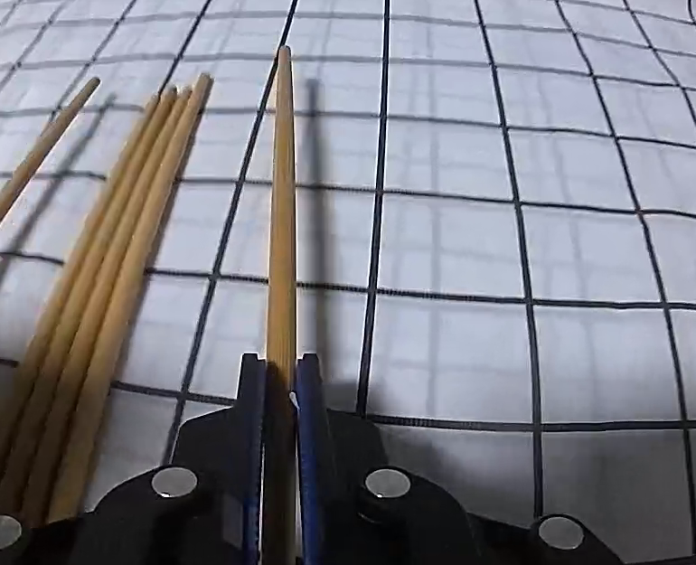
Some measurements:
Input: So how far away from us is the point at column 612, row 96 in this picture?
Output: Close to 21.5 cm.
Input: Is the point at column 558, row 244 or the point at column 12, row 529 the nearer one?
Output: The point at column 12, row 529, by the look of it.
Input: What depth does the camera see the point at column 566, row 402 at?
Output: Somewhere near 14.1 cm.
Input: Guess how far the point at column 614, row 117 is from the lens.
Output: The camera is 20.7 cm from the point at column 614, row 117.
